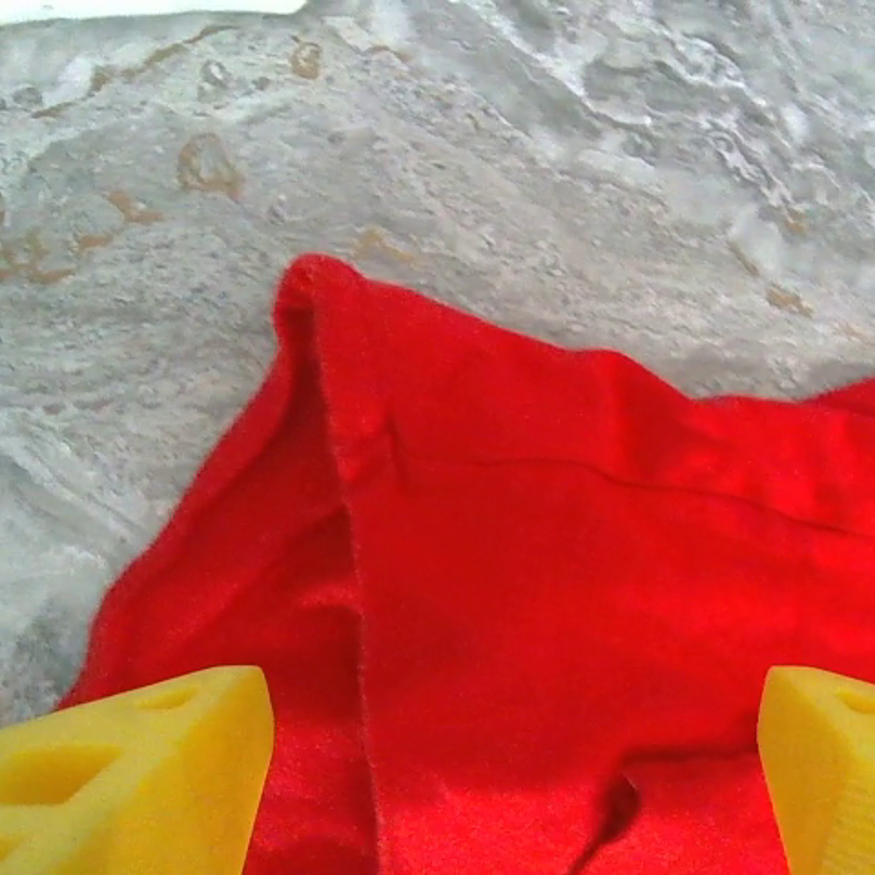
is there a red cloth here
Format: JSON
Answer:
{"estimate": true}
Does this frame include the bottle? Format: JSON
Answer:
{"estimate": false}
